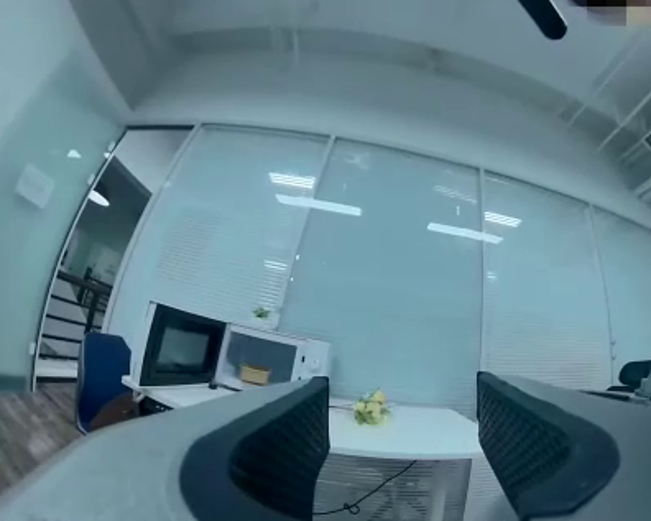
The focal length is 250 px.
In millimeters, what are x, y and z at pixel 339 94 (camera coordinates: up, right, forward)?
(1312, 47, 1771)

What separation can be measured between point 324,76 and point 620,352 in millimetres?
3182

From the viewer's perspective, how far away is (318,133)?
1639 mm

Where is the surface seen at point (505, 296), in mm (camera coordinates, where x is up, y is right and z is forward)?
(-216, 993, 1140)

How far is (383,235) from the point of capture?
134.7 centimetres

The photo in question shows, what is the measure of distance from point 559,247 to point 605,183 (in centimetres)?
115.7

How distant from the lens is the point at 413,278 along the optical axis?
1.245 meters

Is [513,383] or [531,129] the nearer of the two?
[513,383]

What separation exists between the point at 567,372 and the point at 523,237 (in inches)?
35.69

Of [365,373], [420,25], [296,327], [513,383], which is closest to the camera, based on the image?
[513,383]

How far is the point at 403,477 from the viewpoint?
34.27 inches

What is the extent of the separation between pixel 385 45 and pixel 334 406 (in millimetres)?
2663

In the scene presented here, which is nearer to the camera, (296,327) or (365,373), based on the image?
(365,373)

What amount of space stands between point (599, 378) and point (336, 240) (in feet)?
6.217

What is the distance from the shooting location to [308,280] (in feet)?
4.299

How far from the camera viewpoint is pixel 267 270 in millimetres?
1357

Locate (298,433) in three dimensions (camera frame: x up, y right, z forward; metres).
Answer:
(-0.057, -0.012, 0.076)

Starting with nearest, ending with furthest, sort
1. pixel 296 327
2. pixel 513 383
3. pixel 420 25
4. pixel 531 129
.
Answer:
pixel 513 383 → pixel 296 327 → pixel 420 25 → pixel 531 129

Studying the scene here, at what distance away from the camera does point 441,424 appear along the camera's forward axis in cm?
72.7

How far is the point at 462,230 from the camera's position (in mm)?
1305

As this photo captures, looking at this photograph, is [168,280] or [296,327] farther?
[168,280]

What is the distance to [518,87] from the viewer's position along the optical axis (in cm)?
154.6

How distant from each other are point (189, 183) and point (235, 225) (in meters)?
0.530
